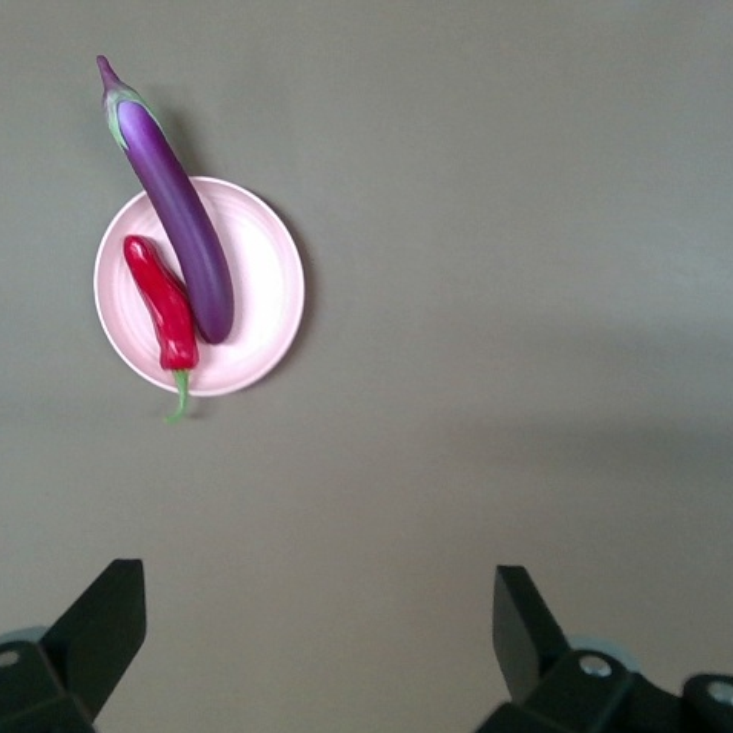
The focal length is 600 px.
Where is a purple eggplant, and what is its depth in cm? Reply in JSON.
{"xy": [132, 123], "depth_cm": 48.6}
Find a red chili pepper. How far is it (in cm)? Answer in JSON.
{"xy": [160, 287], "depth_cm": 53.2}
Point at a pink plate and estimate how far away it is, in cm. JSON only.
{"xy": [262, 253], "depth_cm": 54.9}
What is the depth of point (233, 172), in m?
0.551
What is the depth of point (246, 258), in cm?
55.2
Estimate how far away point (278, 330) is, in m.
0.554
